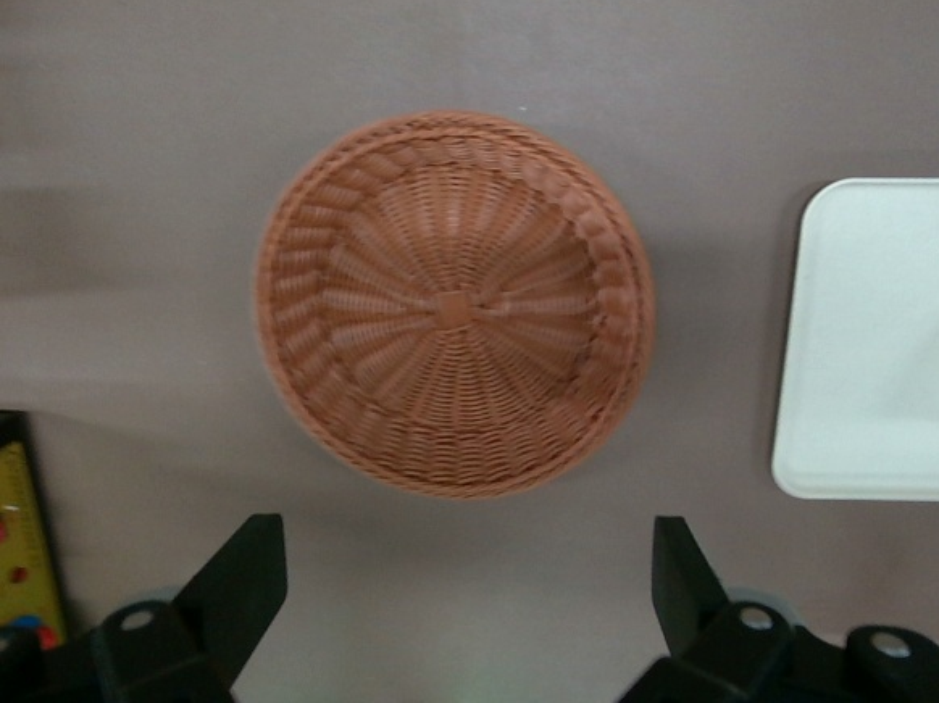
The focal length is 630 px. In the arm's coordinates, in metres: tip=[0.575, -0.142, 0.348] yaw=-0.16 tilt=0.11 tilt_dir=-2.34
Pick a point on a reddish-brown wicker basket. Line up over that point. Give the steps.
Reddish-brown wicker basket: pixel (457, 316)
Spot straight below the gripper: (529, 282)
Gap right in the picture ≈ -0.058 m
Gap up in the picture ≈ -0.029 m
Picture right, in the arm's axes = (cos(yaw), sin(yaw)) = (cos(-0.16), sin(-0.16)) = (0.987, -0.159)
Picture up, in the arm's axes = (-sin(yaw), cos(yaw)) = (0.159, 0.987)
Move = gap right × picture right + gap up × picture up = -0.058 × (0.987, -0.159) + (-0.029) × (0.159, 0.987) = (-0.062, -0.019) m
Goal = tip + move = (0.575, -0.142) + (-0.062, -0.019) = (0.513, -0.161) m
Length of the move = √((-0.062)² + (-0.019)²) = 0.065 m
Lined up to begin with (within 0.02 m)? 0.065 ≥ 0.02, so no
